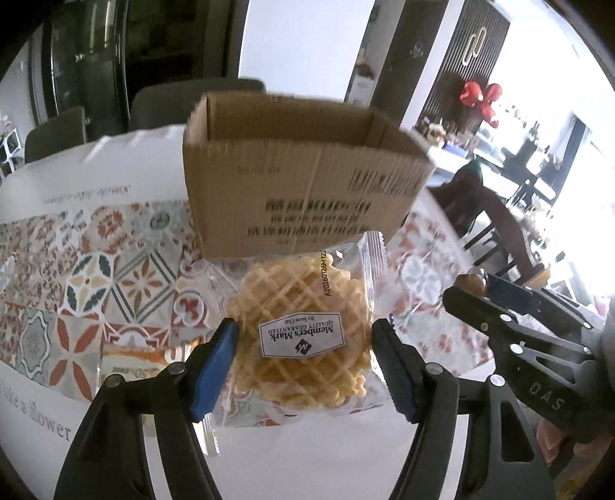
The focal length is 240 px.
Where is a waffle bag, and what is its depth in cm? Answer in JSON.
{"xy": [302, 311], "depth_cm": 11.7}
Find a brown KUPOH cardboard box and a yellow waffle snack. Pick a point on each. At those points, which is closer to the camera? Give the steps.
Brown KUPOH cardboard box: pixel (283, 176), depth ≈ 17.6 cm
Yellow waffle snack: pixel (278, 289), depth ≈ 12.2 cm
Depths: 12.2 < 17.6
Closer to the camera: yellow waffle snack
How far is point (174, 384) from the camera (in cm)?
6.7
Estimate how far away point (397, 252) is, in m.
0.327
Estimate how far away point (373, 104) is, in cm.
271.7
